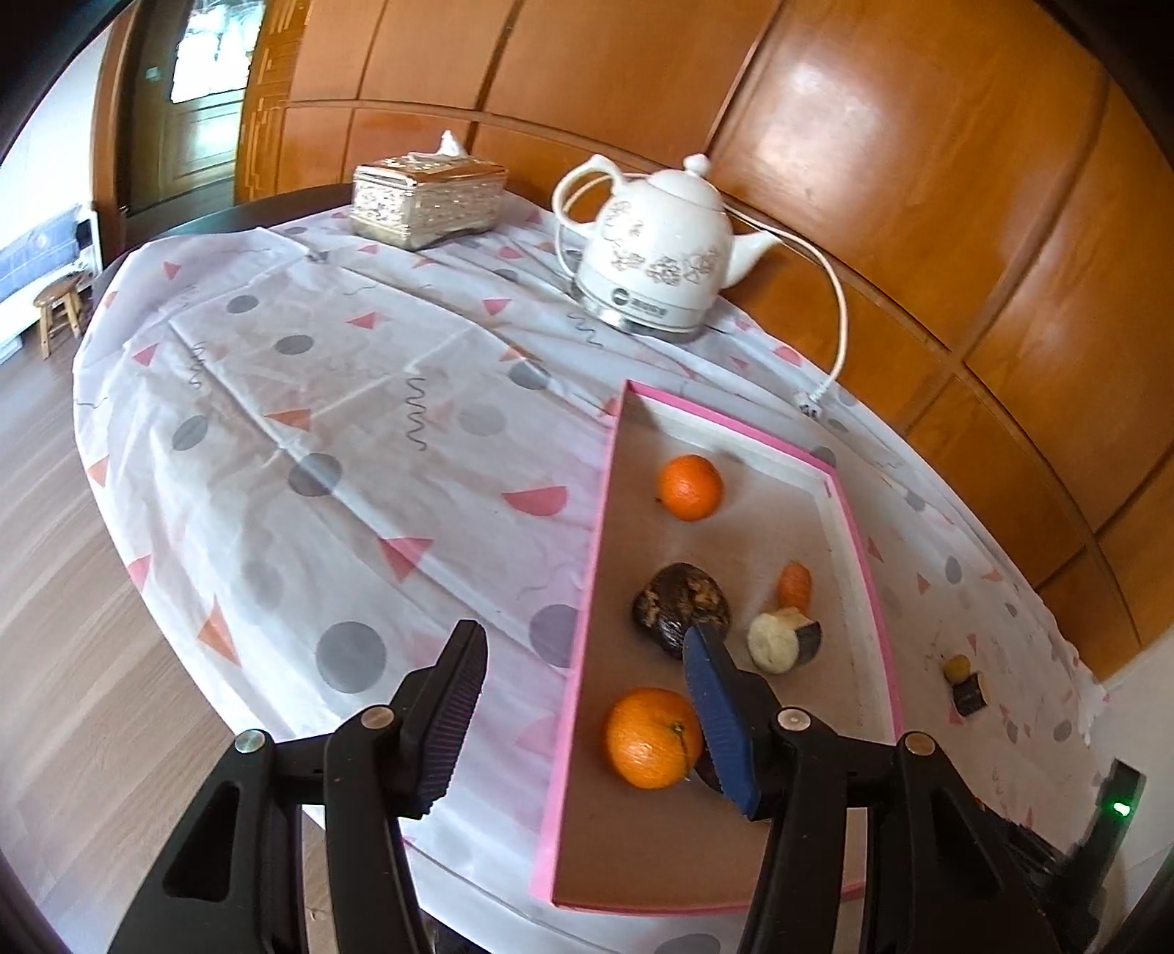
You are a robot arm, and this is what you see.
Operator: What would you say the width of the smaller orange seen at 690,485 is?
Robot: 1.5 inches
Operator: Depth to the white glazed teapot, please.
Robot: 14.2 inches
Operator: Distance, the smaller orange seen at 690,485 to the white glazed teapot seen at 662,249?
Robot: 10.0 inches
